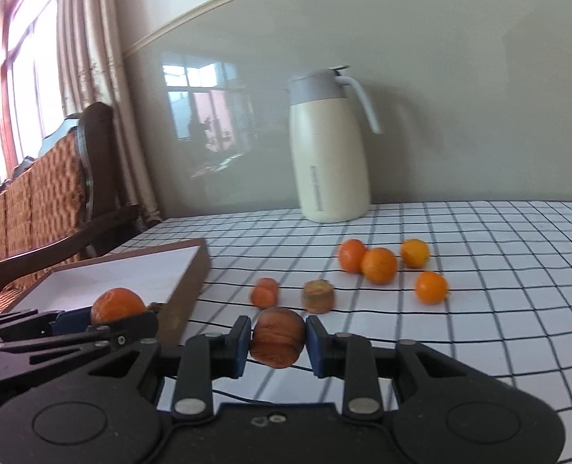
camera-to-brown fruit located at (277, 335) distance = 121 millimeters.
depth to the greenish-brown stub located at (318, 297) = 275 millimeters.
true distance the brown fruit located at (277, 335) to the greenish-brown stub located at (318, 297) = 160 millimeters.
